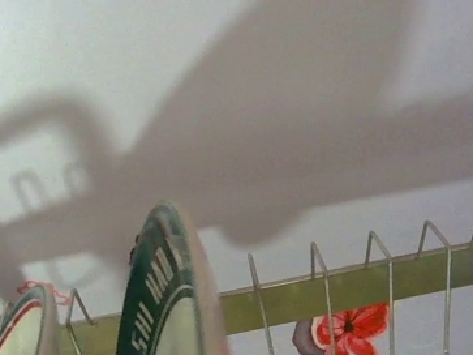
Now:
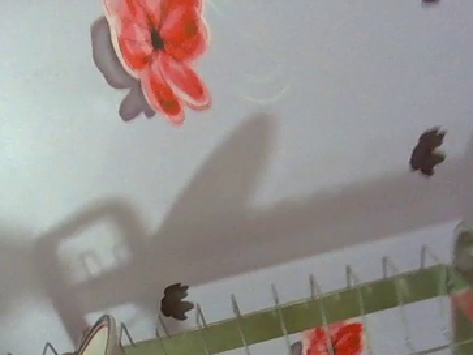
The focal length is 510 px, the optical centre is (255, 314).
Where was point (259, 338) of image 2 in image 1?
[280, 319]
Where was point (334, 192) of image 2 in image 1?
[388, 112]
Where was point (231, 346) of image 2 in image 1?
[237, 328]
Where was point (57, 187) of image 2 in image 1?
out of view
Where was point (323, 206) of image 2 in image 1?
[370, 133]
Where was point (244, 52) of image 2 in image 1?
out of view
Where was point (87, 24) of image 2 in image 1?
out of view
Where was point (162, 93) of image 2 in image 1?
out of view
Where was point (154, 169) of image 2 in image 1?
[130, 49]
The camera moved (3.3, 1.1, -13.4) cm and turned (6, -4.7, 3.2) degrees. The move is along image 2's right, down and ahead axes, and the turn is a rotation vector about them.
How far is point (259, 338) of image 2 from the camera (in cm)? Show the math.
Match in image 1: (280, 319)
Lens distortion: small
With the camera's turn undone = (280, 319) rotated by (-6, 4.7, -3.2) degrees = (324, 370)
Shift in x = 324 - 259 = 65 px
Pixels from centre = 324 - 255 = 69 px
Depth = (focal length * move right - pixels from centre * move ahead) / shift = (510 * 3.3 - 69 * (-13.4)) / 65 = (1683 - (-924.6)) / 65 = 2607.6 / 65 = 40.1 cm
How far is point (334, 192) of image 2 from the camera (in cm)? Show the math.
Match in image 1: (388, 112)
Lens distortion: small
With the camera's turn undone = (388, 112) rotated by (-6, 4.7, -3.2) degrees = (418, 159)
Shift in x = 418 - 334 = 84 px
Pixels from centre = 418 - 255 = 163 px
Depth = (focal length * move right - pixels from centre * move ahead) / shift = (510 * 3.3 - 163 * (-13.4)) / 84 = (1683 - (-2184.2)) / 84 = 3867.2 / 84 = 46.0 cm
